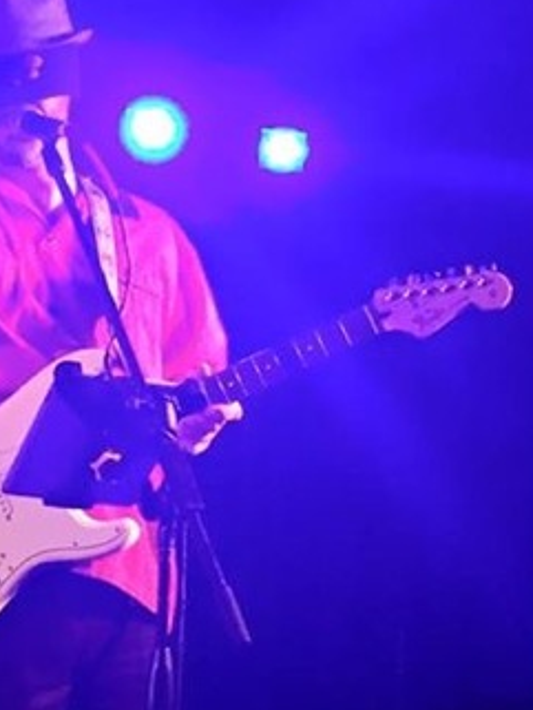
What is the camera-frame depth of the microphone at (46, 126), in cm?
235.9
